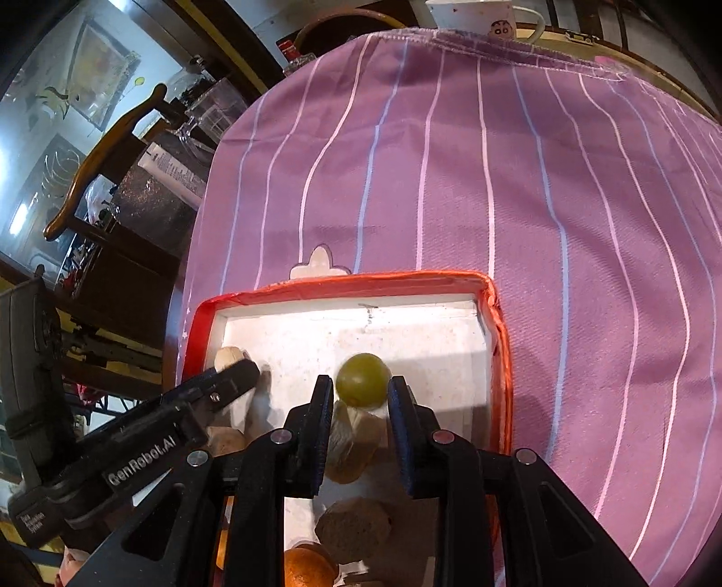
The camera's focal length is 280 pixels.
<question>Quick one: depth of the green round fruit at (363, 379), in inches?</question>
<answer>4.4 inches.</answer>
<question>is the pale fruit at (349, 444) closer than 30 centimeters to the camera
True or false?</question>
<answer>True.</answer>
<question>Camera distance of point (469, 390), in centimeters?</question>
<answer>12.1 centimeters.</answer>
